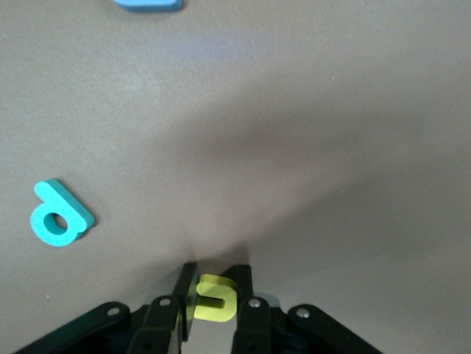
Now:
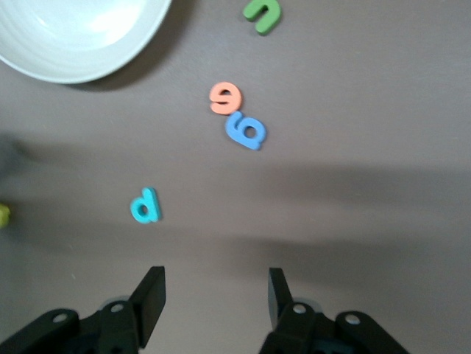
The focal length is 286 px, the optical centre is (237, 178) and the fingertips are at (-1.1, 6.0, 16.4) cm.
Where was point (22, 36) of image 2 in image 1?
out of view
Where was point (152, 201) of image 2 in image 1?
[64, 200]
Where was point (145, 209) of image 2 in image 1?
[60, 218]
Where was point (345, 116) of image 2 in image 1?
out of view
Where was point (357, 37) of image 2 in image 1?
out of view
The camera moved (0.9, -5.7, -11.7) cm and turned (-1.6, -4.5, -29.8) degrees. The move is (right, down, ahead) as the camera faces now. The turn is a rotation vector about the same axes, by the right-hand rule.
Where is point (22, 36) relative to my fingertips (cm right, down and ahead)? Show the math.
In image 1: out of view, so can't triangulate
Estimated depth ≈ 24.4 cm
Right of the camera ≈ -18.6 cm
Down from the camera ≈ -12.2 cm
Offset = (right, down, depth) − fingertips = (-18.6, -12.2, 24.4) − (-1.1, 6.0, 16.4) = (-17.5, -18.2, 8.0) cm
Between the fingers? no
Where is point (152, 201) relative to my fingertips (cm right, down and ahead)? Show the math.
In image 1: (64, 200)
Lens distortion: small
Without the rotation = (64, 200) rotated by (1.6, 4.5, 29.8) degrees = (105, 112)
Parallax in y = 112 − 201 = -89 px
Pixels from centre = 112 − 178 = -66 px
Depth = (focal length × move down − pixels from centre × move ahead) / parallax = (286 × (-5.7) − (-66) × (-11.7)) / (-89) = (-1630.2 − 772.2) / (-89) = -2402.4 / (-89) = 27.0 cm
Right of the camera = (x − centre x) × depth / focal length = (152 − 237) × 27.0 / 286 = -8.0 cm
Down from the camera = (y − centre y) × depth / focal length = (201 − 178) × 27.0 / 286 = 2.2 cm
Offset = (right, down, depth) − fingertips = (-8.0, 2.2, 27.0) − (-1.1, 6.0, 16.4) = (-6.9, -3.8, 10.6) cm
Between the fingers? no
